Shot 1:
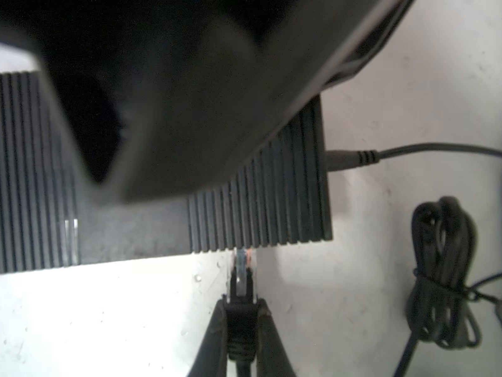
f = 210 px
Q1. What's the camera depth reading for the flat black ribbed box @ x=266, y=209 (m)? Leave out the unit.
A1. 0.073

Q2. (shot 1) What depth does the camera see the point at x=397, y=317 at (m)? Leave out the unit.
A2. 0.105

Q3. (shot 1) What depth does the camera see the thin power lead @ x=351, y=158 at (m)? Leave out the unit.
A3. 0.099

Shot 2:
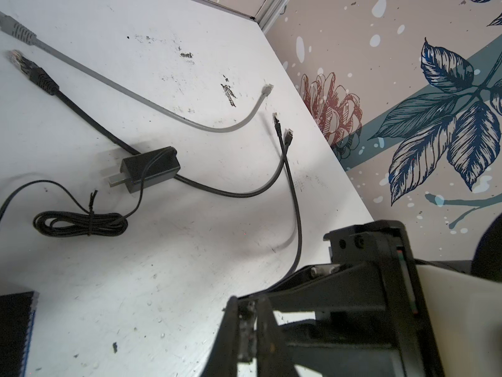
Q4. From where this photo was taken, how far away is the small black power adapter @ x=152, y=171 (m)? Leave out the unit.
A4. 0.206

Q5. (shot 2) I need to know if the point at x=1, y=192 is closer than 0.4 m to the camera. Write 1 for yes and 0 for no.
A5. 1

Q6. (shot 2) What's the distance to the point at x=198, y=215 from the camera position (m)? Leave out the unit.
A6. 0.260

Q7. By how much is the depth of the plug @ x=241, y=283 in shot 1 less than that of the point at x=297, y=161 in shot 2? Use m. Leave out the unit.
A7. 0.373

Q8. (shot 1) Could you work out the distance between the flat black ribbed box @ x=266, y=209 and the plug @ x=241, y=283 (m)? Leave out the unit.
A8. 0.031

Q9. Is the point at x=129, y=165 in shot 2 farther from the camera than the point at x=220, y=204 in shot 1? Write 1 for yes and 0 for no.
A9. 1

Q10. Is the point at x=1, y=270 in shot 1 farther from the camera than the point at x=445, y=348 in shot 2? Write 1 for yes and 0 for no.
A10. 0

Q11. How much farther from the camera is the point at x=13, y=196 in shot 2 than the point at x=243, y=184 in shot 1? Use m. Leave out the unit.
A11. 0.092

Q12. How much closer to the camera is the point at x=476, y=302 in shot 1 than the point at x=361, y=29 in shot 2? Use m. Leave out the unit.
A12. 0.416

